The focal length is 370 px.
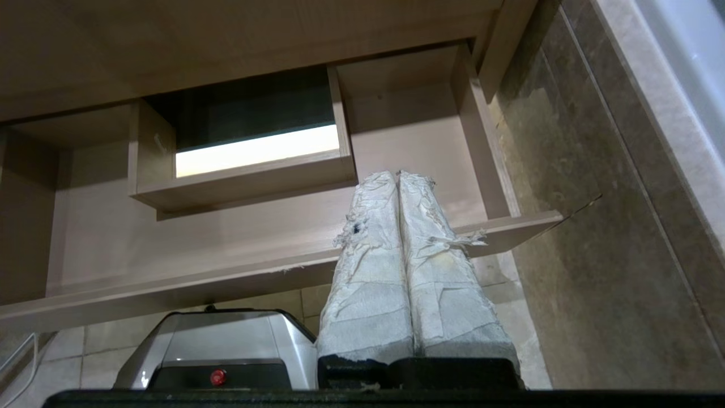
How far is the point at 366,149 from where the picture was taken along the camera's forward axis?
805 millimetres

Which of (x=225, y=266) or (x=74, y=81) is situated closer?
(x=74, y=81)

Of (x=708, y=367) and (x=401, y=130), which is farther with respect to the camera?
(x=401, y=130)

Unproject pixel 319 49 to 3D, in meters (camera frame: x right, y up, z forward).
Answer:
(-0.079, 0.271, 0.637)

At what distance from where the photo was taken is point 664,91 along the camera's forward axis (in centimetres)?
44.9

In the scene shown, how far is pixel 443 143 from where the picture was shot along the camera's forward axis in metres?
0.799

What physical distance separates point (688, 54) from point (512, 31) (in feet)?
0.942

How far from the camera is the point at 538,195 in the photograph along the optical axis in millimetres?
772

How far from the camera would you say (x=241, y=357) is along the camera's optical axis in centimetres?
69.7

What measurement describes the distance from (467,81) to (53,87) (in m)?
0.737

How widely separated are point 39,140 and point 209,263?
1.533 ft

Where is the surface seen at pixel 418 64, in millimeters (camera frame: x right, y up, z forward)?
(111, 292, 760)

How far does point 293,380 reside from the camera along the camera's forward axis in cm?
68.2

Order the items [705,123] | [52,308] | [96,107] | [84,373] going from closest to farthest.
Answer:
[705,123], [52,308], [96,107], [84,373]

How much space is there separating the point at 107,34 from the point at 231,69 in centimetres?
18.4

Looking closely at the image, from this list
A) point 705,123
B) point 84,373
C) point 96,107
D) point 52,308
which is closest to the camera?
point 705,123

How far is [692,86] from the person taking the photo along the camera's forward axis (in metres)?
0.439

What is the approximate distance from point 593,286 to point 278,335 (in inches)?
22.75

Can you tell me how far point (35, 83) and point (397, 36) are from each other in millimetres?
608

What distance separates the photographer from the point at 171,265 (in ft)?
2.461

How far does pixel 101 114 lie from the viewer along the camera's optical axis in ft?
2.434

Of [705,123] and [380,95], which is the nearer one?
[705,123]

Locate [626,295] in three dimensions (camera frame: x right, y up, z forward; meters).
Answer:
(0.396, -0.137, 0.548)
